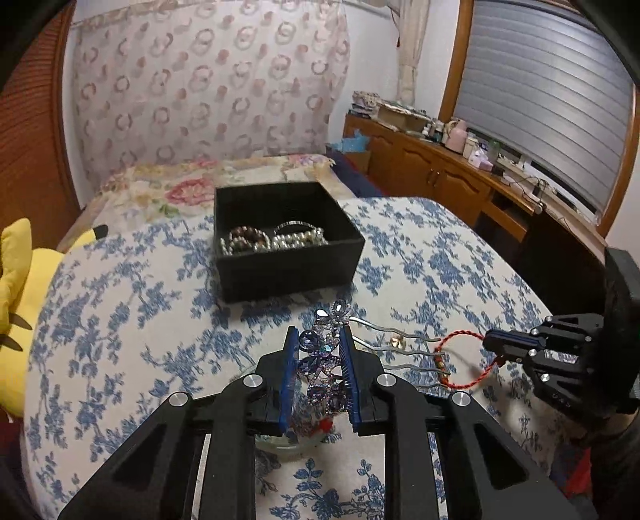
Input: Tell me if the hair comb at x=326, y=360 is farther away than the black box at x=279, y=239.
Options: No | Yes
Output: No
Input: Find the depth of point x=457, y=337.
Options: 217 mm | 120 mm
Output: 217 mm
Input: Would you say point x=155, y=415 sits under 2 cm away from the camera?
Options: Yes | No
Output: No
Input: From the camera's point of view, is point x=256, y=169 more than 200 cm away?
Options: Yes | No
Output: No
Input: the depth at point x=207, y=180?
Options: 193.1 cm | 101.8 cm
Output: 101.8 cm
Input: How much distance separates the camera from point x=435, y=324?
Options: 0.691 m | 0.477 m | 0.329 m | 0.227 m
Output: 0.227 m
